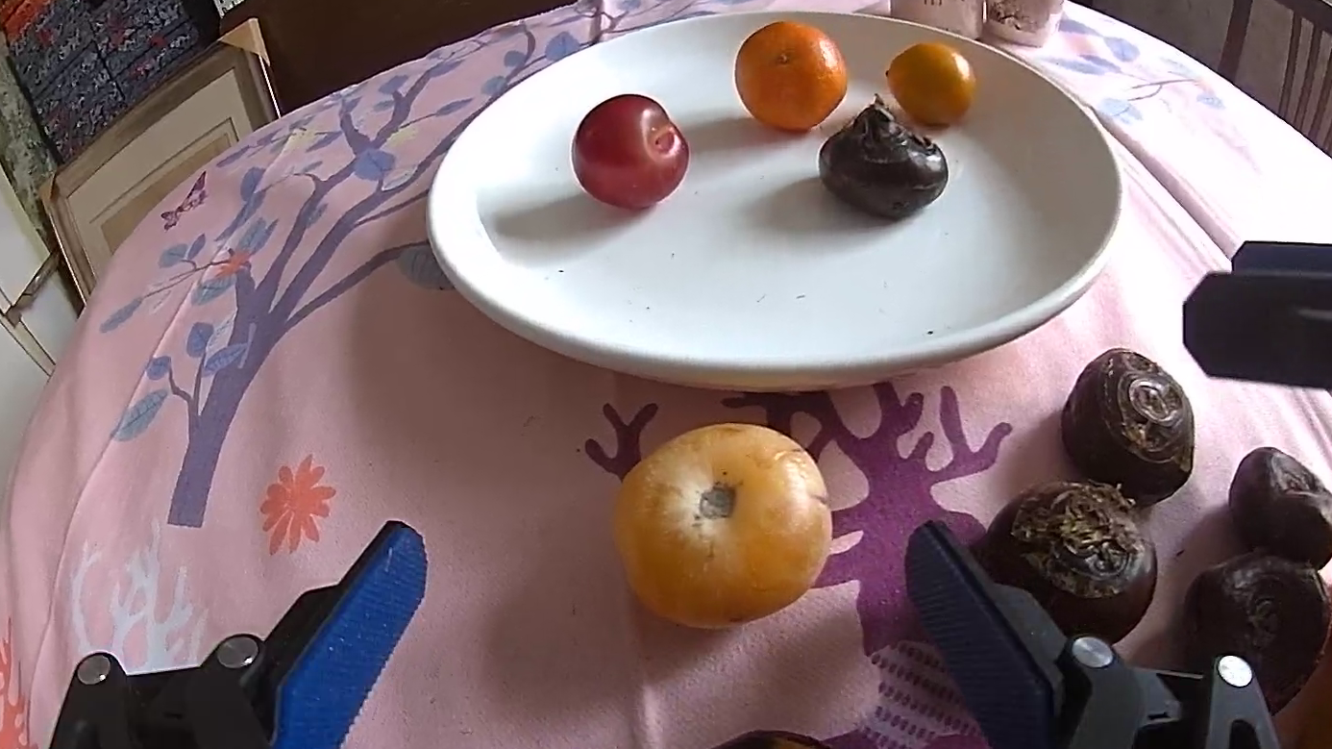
toward the yellow fruit @ 721,523, the camera-relative depth direction for the white plate @ 750,319: closer
The answer for where the plum is vertically in the image relative to the yellow fruit @ 721,523 is up.
As the camera sees it, getting the plum @ 629,151 to the white plate @ 750,319 takes a move of 1.4 inches to the right, 2.3 inches down and 0.8 inches back.
